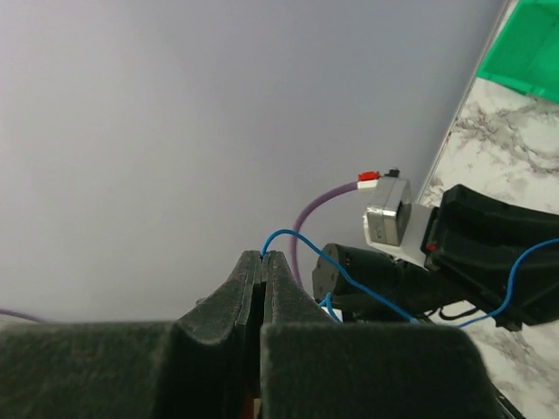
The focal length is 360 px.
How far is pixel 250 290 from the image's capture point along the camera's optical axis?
0.094 meters

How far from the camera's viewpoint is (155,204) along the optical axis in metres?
0.711

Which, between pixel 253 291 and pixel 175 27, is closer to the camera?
pixel 253 291

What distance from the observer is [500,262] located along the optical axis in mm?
252

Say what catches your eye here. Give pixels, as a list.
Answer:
- blue cable [262, 254]

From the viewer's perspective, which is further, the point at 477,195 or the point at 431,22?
the point at 431,22

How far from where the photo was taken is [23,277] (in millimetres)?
716

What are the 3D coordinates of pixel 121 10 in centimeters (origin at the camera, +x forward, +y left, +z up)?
(59.4, 26.7, 33.7)

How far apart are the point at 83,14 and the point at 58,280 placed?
1.676ft

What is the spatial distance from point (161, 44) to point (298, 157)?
0.325m

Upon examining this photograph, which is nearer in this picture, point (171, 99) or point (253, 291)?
point (253, 291)

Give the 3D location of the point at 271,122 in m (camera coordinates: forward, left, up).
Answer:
(0.698, 0.015, 0.170)

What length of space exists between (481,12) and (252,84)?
0.480 metres

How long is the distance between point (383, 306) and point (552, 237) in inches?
5.90

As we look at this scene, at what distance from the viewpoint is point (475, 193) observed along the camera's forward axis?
0.957 feet

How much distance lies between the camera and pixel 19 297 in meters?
0.728

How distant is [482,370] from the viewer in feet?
0.102

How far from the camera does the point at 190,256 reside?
0.760 meters
